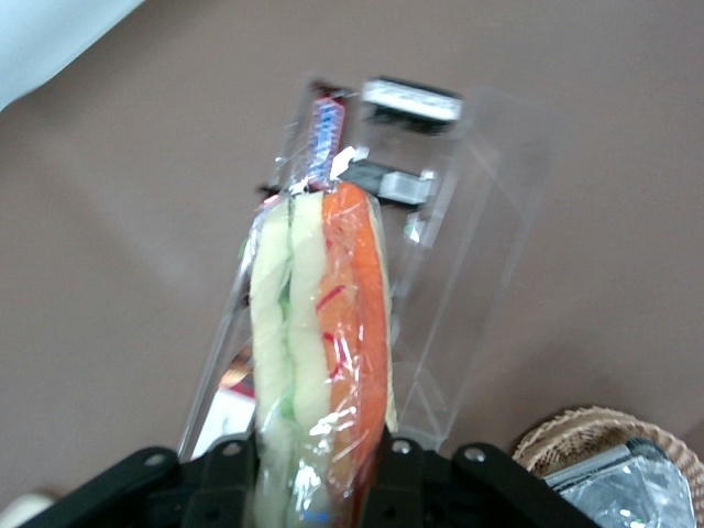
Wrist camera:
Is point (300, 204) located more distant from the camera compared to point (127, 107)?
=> no
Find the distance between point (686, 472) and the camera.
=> It's 461 millimeters away.
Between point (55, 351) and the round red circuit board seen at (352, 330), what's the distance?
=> I don't see a round red circuit board.
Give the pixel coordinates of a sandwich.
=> (319, 352)
